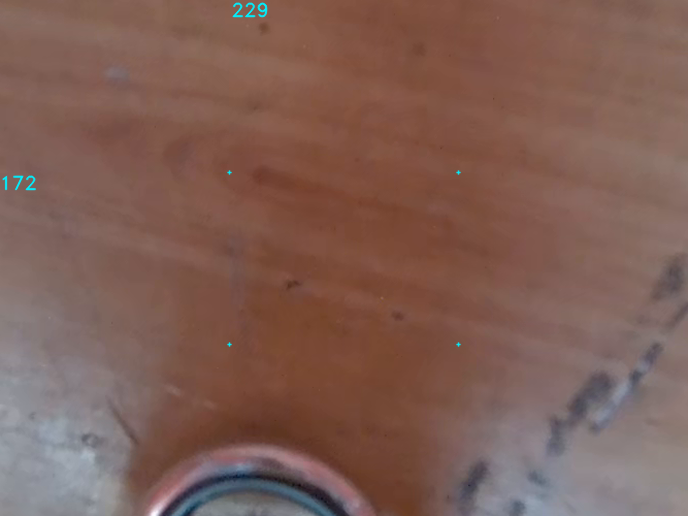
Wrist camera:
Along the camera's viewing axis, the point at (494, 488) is 9.1 centimeters out.
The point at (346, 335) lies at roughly 8.3 centimeters from the camera.
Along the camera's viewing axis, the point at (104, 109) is 7.3 centimeters out.
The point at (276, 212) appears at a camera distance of 7.8 centimeters.
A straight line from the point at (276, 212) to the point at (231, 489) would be 3.3 centimeters long.
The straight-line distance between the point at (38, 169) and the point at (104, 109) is 1.0 centimeters.
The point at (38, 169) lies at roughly 7.5 centimeters from the camera.
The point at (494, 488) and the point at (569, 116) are 4.3 centimeters apart.
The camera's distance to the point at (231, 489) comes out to 8.5 centimeters.
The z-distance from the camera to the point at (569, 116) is 7.6 centimeters.
